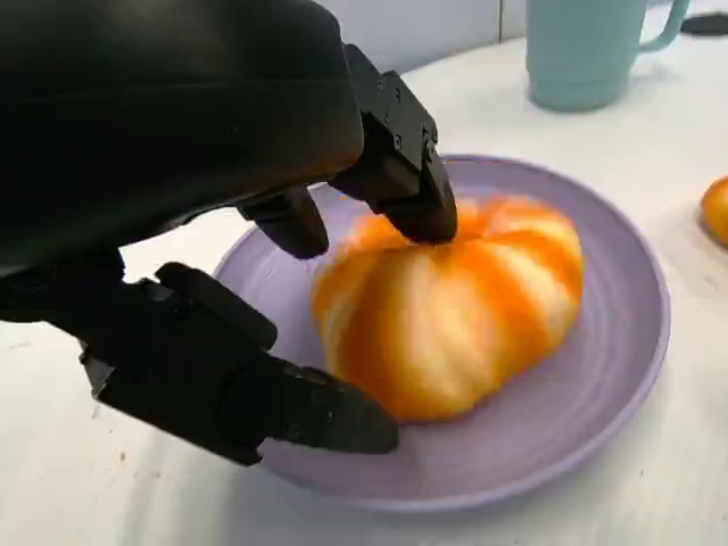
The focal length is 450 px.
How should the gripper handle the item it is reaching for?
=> It should close its fingers gently around the item, as it may be soft and could be crushed.
depth of the spot at pixel (173, 243)
=> 30.9 cm.
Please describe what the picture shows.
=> A black robotic gripper reaches for an orange-and-white striped, rounded item on a purple plate, with a teal mug standing behind it on a white surface.
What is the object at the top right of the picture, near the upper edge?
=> It is a light teal mug with a handle.
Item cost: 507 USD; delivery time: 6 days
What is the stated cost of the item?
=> 507 USD
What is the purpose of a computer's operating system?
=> An operating system manages the computer's hardware and provides services for running programs.
